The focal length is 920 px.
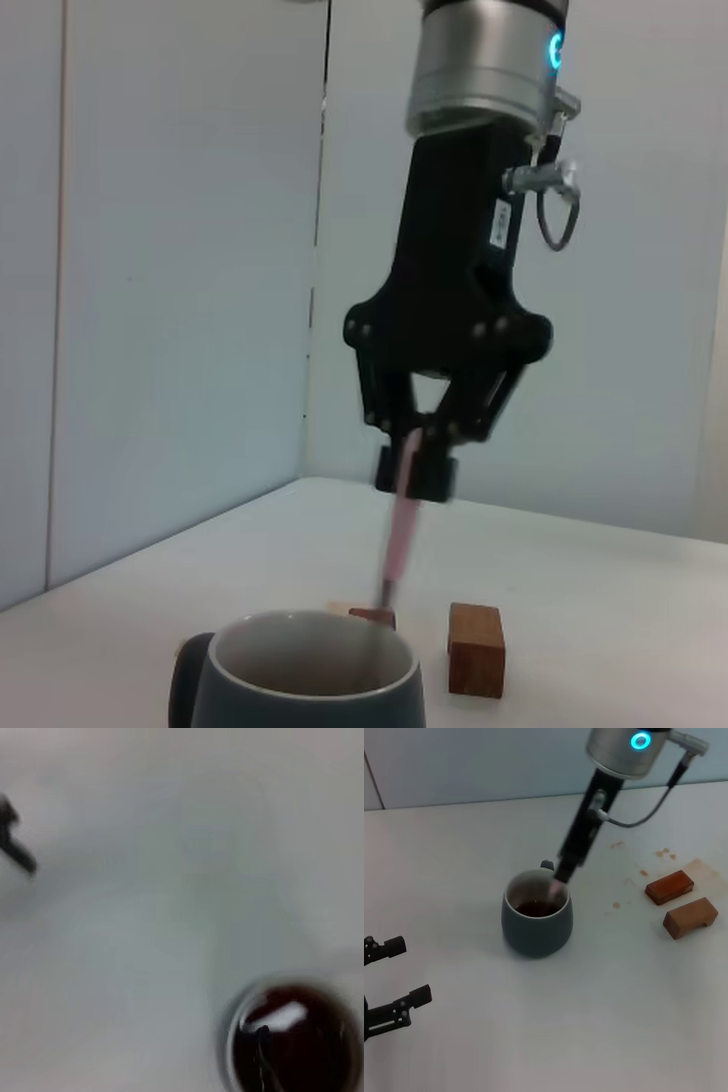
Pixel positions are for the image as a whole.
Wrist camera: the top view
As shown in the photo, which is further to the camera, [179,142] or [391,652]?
[179,142]

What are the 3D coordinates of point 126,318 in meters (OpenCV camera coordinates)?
(-0.173, -0.034, 0.669)

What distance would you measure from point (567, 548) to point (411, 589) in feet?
0.629

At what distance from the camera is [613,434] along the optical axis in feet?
2.989

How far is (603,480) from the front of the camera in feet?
3.008

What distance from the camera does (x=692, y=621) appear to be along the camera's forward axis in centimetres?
65.2

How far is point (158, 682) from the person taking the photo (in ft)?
1.650

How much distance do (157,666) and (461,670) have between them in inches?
6.70

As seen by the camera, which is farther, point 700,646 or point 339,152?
point 339,152

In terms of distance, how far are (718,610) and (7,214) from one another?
0.551 m

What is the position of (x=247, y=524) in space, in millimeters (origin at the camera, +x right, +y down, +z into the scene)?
(-102, 141, 808)

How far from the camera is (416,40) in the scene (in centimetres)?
92.8

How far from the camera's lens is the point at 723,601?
69.6 cm

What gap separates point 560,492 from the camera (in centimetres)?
93.0

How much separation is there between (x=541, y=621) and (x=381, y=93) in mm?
556

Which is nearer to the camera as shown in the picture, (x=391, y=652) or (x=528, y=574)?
(x=391, y=652)

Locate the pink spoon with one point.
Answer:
[399, 537]

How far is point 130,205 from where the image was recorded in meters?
0.659
